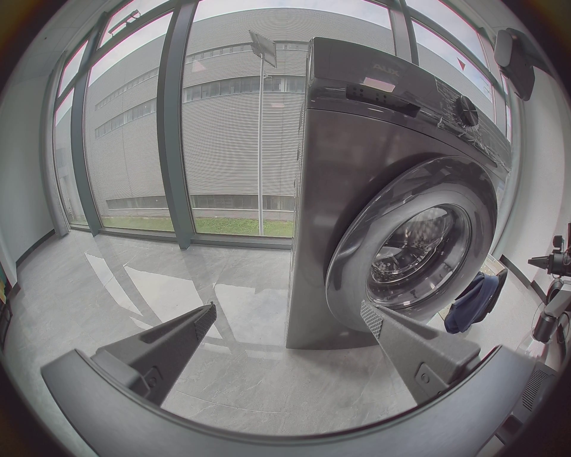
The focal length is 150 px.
Question: How far into the scene is the surface at 314,304, counting from the camera? I need it in centimeters.
Answer: 35.0

Question: Camera-wise, the surface at 236,336 or the surface at 411,209, which is closer?
Answer: surface at 411,209

Question: How far back from the lens is the surface at 304,221? I need it in centimeters.
Answer: 25.4

Question: closer one? the surface at 397,135 / the surface at 221,148
Answer: surface at 397,135

